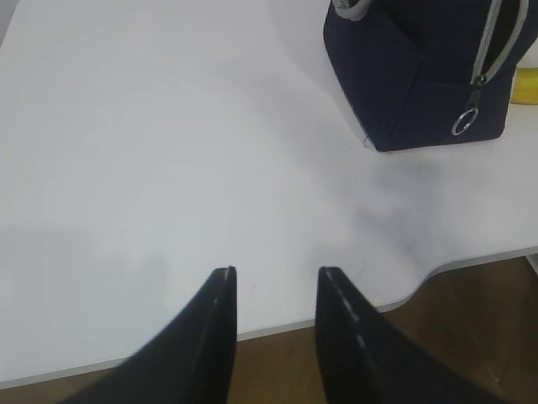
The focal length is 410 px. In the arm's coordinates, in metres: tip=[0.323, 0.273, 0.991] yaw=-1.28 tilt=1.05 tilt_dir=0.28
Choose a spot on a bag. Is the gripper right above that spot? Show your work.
Bag: pixel (404, 75)
Where the gripper would land: below the image
Gap right in the image ≈ 0.123 m
Gap up in the image ≈ 0.278 m
Image right, in the arm's axes = (cos(yaw), sin(yaw)) = (cos(-1.28), sin(-1.28)) = (0.287, -0.958)
Image up, in the arm's axes = (-sin(yaw), cos(yaw)) = (0.958, 0.287)
Move = gap right * image right + gap up * image up = 0.123 * (0.287, -0.958) + 0.278 * (0.958, 0.287) = (0.302, -0.038) m
New position = tip + move = (0.323, 0.273) + (0.302, -0.038) = (0.625, 0.235) m
Length of the move = sqrt(0.302^2 + (-0.038)^2) = 0.304 m
Lined up (within 0.02 m)? 0.304 >= 0.02, so no
